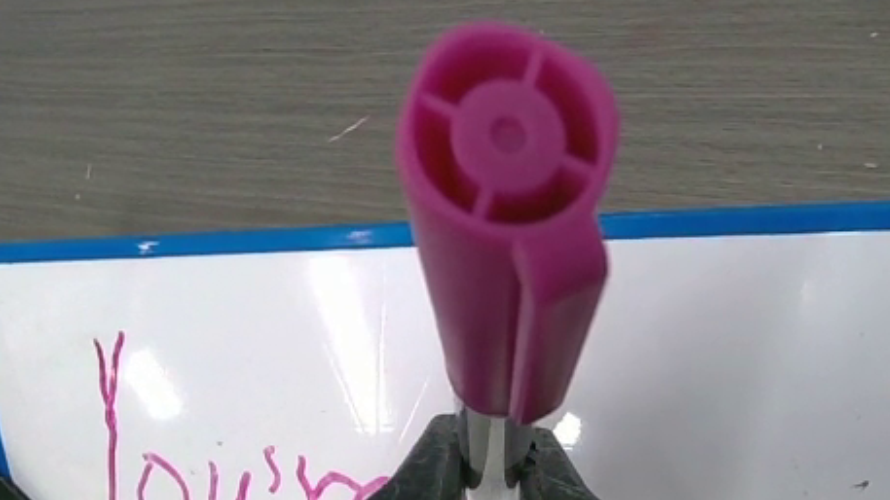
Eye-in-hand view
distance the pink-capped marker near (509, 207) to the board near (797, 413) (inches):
5.2
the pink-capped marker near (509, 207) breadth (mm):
14
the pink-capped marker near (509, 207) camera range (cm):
5.4
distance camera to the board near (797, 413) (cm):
16.8
